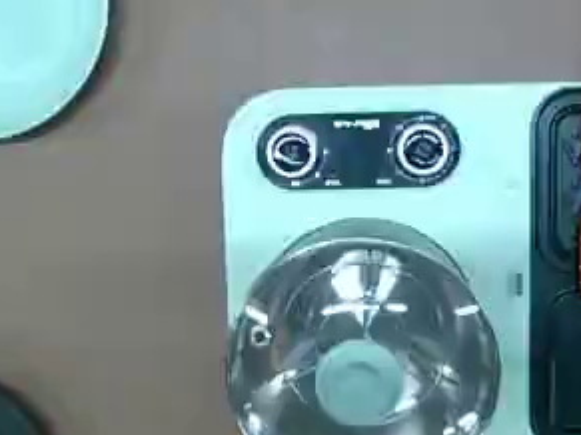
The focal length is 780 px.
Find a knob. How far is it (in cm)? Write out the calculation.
Location: (292, 152)
Endpoints: (264, 151), (318, 151)
Span in the image = 318 - 264 = 54 px
Real span ≈ 3.6 cm
Depth = focal length × real span / span in the image = 780 × 3.6 / 54 = 52.0 cm
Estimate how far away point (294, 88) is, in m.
0.512
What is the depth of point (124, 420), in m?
0.601
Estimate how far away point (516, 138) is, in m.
0.508
